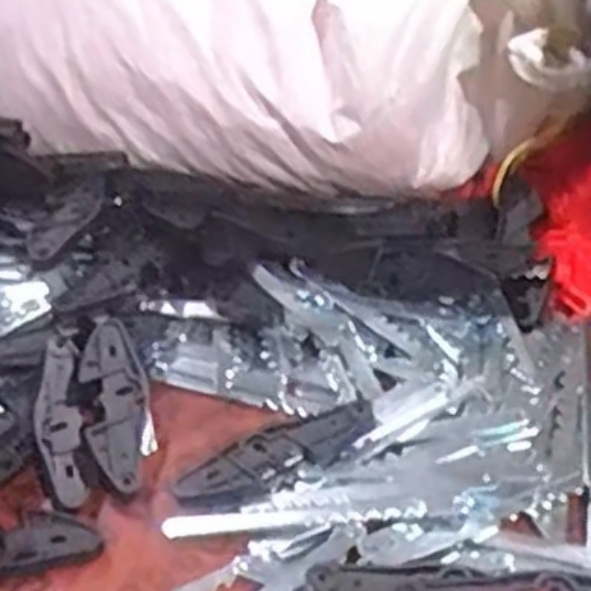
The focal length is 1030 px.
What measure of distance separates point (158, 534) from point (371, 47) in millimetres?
337

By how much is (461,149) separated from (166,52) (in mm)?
229

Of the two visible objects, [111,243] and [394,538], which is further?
[111,243]

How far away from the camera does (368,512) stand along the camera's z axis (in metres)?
0.575

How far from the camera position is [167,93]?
762 millimetres

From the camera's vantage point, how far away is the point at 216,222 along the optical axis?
2.485ft

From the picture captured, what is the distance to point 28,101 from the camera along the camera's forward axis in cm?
80.5

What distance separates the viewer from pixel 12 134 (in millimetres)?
795

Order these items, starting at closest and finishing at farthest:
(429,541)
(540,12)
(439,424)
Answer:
(429,541) → (439,424) → (540,12)

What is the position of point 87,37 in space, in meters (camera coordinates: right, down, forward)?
(-0.154, -0.192, 0.763)

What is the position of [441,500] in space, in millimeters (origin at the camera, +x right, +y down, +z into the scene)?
(82, 115, 579)

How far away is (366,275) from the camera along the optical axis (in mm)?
712

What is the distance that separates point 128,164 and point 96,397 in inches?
8.31

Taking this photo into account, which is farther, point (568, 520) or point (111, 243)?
point (111, 243)

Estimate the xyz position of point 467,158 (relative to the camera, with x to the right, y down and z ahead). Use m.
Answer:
(0.130, -0.104, 0.770)

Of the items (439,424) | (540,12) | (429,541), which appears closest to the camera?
(429,541)

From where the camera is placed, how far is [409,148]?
2.362 ft

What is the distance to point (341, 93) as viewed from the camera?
0.698m

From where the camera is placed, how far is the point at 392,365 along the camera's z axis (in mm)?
677

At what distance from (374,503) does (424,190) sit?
0.892 ft

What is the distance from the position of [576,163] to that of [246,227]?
25.4 cm

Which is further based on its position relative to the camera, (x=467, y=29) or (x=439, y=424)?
(x=467, y=29)

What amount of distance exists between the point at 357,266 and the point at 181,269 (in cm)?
12.7
